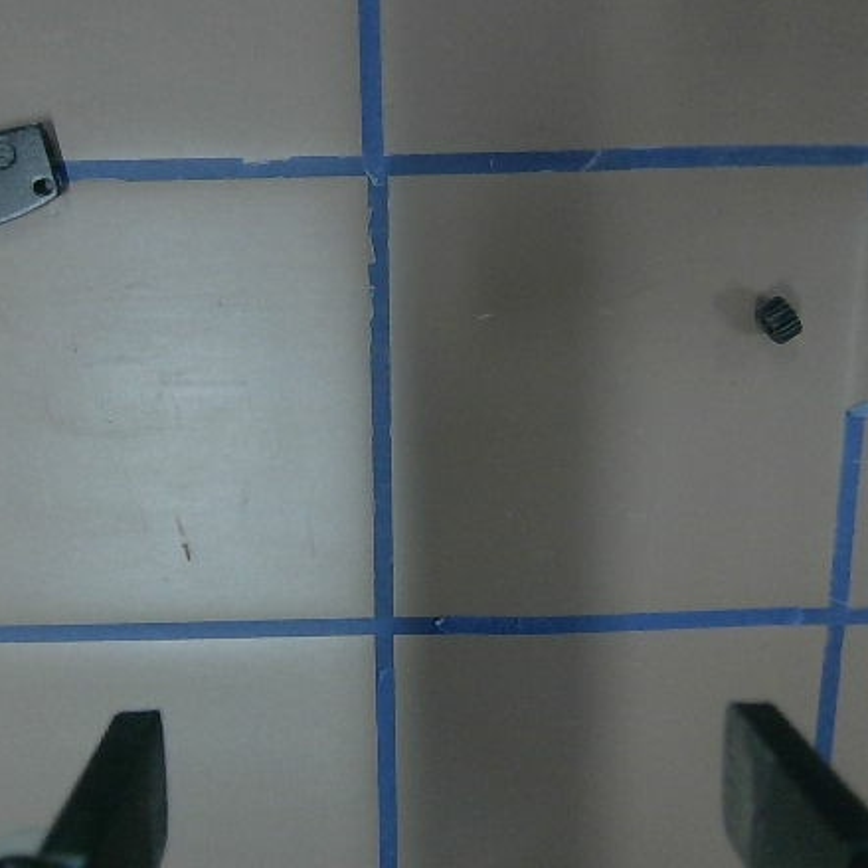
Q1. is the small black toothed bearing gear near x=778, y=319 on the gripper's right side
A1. Yes.

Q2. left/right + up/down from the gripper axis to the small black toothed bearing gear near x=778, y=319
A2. 7.3 inches to the right, 2.5 inches up.

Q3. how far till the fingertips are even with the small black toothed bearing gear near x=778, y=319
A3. 11.6 inches.

